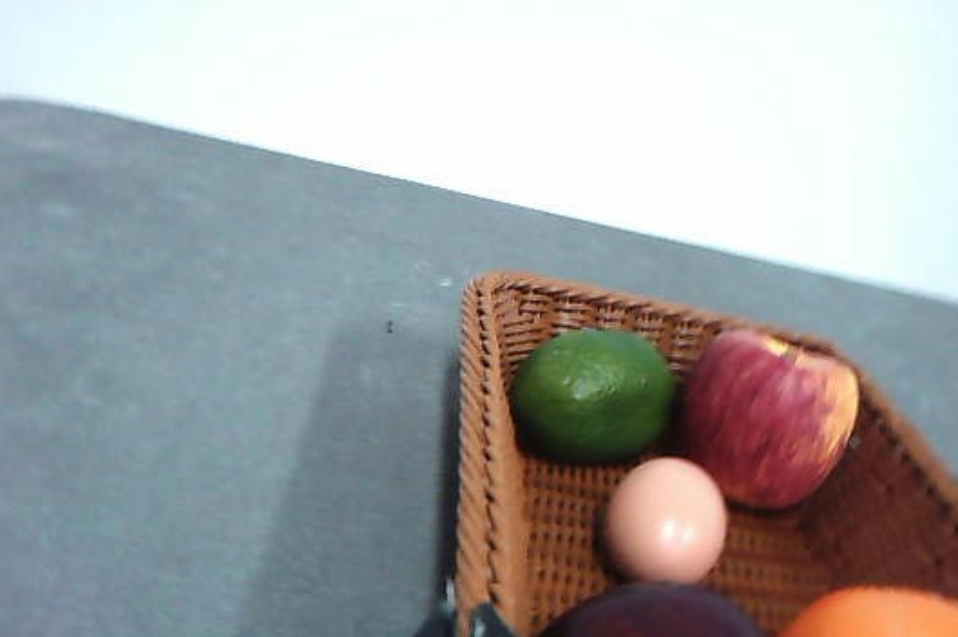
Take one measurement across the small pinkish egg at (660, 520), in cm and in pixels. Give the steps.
Actual size: about 4.4 cm
Opposite edges: (603, 520), (727, 520)
Size in the image = 727 - 603 = 124 px
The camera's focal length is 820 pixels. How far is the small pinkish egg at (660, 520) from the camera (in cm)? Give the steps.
Depth = focal length * actual size / size in the image = 820 * 4.4 / 124 = 29.1 cm
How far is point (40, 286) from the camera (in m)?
0.417
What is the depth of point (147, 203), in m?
0.538
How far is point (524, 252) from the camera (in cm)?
62.5
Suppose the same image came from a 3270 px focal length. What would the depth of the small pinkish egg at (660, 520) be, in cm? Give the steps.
Depth = focal length * actual size / size in the image = 3270 * 4.4 / 124 = 116.0 cm
